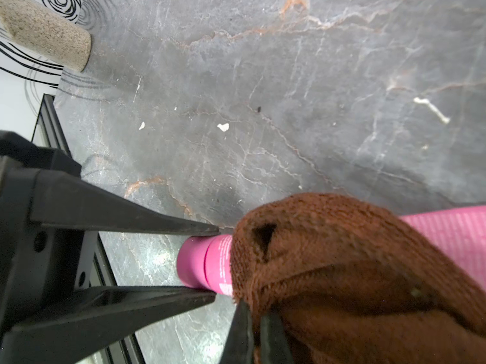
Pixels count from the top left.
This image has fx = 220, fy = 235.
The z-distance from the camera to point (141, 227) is 10.3 cm.
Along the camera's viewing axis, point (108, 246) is 25.1 cm out.
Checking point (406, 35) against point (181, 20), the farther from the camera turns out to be point (181, 20).
